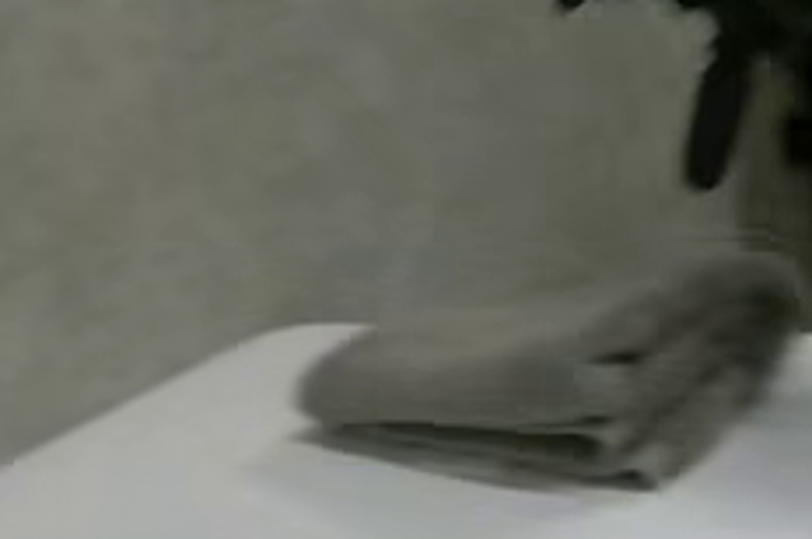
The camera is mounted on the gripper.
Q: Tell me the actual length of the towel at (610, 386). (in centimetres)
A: 22.9 centimeters
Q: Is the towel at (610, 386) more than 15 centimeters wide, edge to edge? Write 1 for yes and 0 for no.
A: 0
